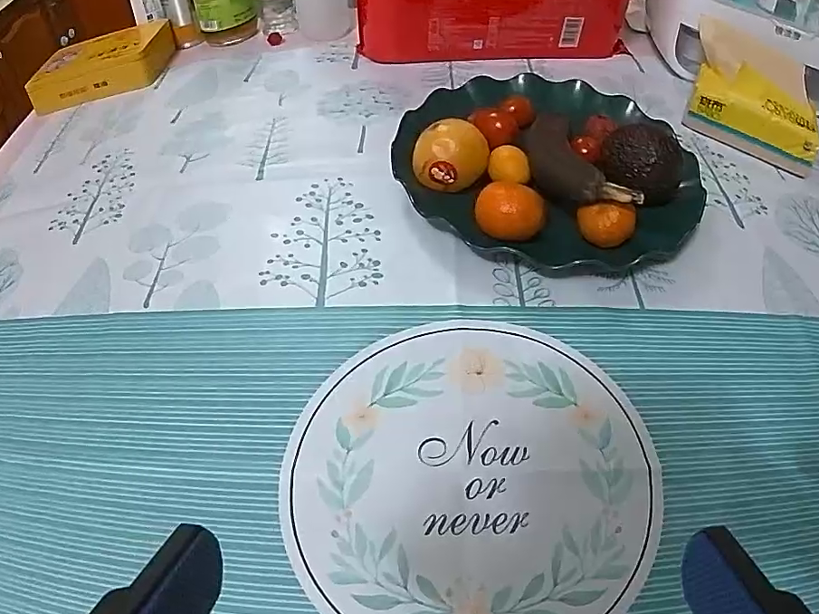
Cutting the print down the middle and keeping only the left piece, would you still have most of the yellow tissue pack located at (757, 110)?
No
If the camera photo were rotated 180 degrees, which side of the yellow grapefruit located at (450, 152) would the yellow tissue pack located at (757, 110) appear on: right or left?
Left
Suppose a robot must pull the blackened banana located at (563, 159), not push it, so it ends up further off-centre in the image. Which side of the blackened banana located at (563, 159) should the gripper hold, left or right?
Right
